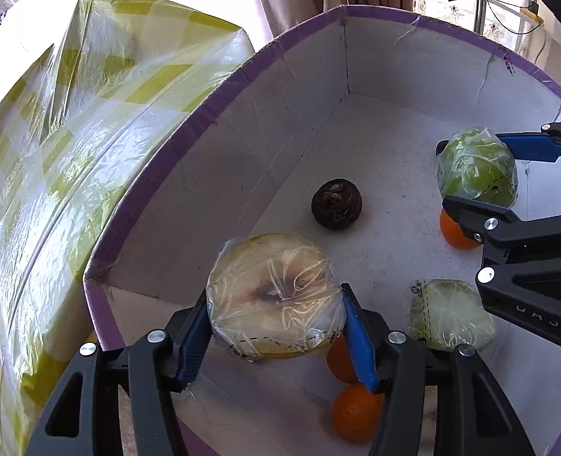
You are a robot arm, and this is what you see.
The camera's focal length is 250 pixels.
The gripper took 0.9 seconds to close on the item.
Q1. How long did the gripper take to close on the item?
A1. 0.9 seconds

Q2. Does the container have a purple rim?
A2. Yes, the container's rim is purple.

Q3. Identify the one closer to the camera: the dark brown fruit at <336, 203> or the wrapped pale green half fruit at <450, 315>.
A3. wrapped pale green half fruit

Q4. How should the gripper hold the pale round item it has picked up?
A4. Grip it gently from both sides so it isn't squashed and the plastic film doesn't tear.

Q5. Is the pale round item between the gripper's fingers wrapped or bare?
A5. Wrapped in clear plastic

